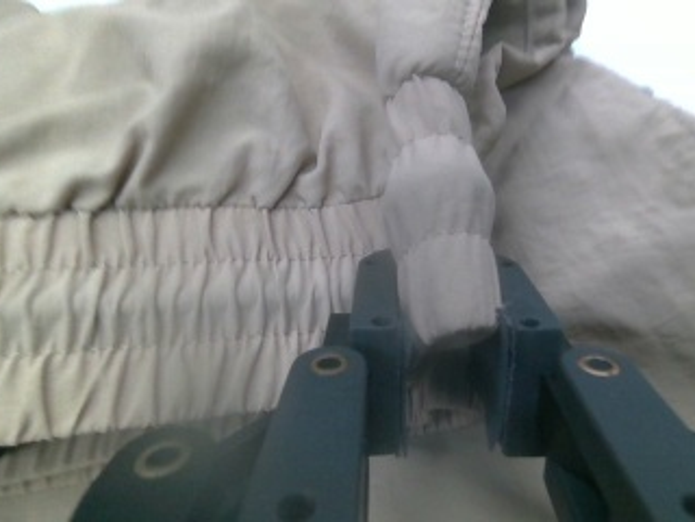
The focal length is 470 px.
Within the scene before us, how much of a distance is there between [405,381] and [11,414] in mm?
80

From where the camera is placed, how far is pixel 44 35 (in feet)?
0.451

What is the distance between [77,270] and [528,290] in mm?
99

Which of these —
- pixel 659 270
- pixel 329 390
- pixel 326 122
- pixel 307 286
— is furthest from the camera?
pixel 326 122

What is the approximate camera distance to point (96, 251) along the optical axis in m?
0.116

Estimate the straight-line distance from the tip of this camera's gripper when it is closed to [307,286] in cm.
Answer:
3.3

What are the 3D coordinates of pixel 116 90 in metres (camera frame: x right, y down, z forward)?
(-0.062, -0.046, 0.133)

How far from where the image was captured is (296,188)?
0.464 ft

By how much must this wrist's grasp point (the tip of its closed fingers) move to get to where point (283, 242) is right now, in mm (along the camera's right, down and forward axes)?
(-36, -11, 18)

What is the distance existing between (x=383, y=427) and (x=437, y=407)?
1.9 cm

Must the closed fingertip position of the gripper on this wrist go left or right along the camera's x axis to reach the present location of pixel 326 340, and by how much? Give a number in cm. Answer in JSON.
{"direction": "left", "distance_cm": 2.3}

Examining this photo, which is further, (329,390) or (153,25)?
(153,25)

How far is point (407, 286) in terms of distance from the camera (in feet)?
0.291

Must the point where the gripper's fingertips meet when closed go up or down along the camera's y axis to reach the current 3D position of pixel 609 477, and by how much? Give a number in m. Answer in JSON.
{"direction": "down", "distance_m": 0.019}

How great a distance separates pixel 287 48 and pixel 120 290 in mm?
96

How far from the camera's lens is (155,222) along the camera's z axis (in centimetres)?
12.2

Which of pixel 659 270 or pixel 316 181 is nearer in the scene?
pixel 659 270

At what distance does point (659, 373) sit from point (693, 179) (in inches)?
1.66

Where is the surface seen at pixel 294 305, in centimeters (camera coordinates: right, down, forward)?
(-1.3, 1.1, 12.3)

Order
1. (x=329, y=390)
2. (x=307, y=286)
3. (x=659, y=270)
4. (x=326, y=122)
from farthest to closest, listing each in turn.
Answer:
(x=326, y=122), (x=307, y=286), (x=659, y=270), (x=329, y=390)

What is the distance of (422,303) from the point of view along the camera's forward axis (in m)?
0.085

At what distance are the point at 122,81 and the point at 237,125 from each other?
0.032 m

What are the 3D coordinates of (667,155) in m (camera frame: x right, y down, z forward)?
(0.075, -0.025, 0.103)

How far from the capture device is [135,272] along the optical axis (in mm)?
114

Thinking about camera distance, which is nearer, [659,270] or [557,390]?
[557,390]

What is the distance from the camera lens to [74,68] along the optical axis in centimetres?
13.6

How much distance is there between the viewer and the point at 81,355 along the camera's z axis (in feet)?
0.354
